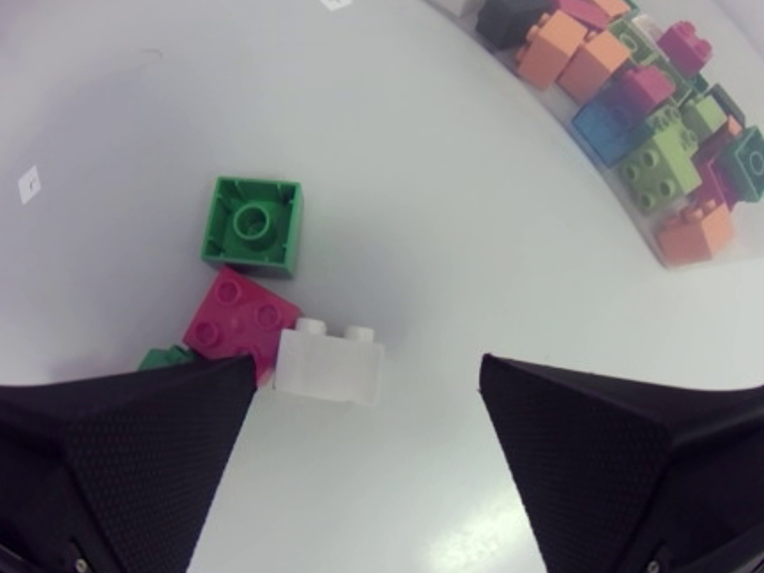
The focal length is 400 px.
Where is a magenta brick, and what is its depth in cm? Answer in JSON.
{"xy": [243, 317], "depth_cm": 13.0}
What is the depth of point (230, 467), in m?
0.13
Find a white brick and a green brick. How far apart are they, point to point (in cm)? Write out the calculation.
White brick: pixel (328, 361), depth ≈ 11.7 cm
Green brick: pixel (253, 225), depth ≈ 14.6 cm
Offset in the image plane ≈ 5.3 cm
Depth offset = 14.6 − 11.7 = 2.9 cm
Straight-line distance = √(offset in the image plane² + depth offset²) = √(5.3² + 2.9²) = 6.0 cm
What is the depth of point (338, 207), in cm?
16.3
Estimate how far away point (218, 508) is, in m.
0.13
